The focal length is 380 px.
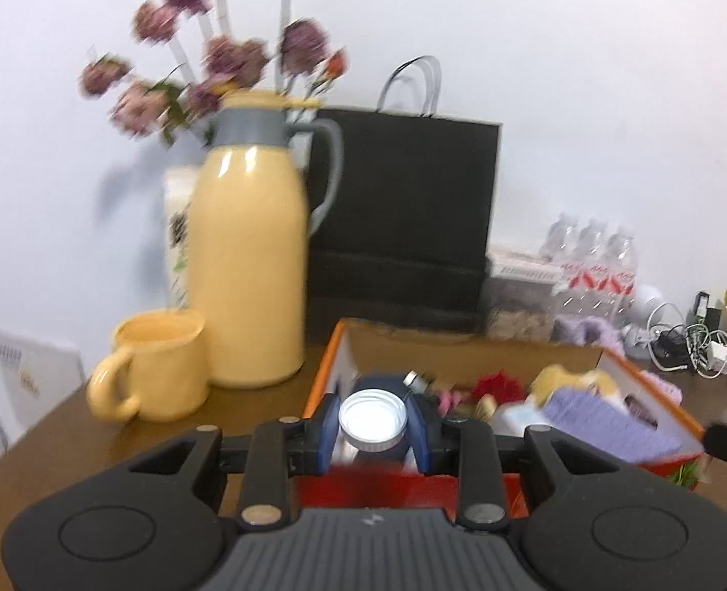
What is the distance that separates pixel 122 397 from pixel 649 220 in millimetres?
856

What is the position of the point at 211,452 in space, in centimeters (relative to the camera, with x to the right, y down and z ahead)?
(-3.8, 3.8, 8.3)

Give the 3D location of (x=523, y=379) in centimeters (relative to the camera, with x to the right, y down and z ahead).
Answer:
(18.6, 9.7, 40.9)

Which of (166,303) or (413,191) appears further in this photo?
(166,303)

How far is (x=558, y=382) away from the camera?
1.143 ft

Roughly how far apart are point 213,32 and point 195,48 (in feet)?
0.138

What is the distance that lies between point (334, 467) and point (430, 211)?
14.66 inches

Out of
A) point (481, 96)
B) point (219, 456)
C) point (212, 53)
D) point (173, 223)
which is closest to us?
point (219, 456)

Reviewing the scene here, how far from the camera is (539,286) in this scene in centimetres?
46.6

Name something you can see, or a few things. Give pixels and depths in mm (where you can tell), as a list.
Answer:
- black paper bag (407,213): 490 mm
- yellow thermos jug (251,254): 360 mm
- red pom-pom (496,385): 372 mm
- white screw cap (373,414): 135 mm
- orange-rimmed box (320,372)
- yellow mug (157,372): 298 mm

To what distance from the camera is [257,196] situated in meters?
0.353

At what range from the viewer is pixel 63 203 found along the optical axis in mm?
610

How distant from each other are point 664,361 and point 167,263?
83.7 centimetres

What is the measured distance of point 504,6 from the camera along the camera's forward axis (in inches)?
19.02

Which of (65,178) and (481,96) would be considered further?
(65,178)

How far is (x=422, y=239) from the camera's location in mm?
494

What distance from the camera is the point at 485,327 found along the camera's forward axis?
52.0 centimetres

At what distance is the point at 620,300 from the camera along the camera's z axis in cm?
55.9
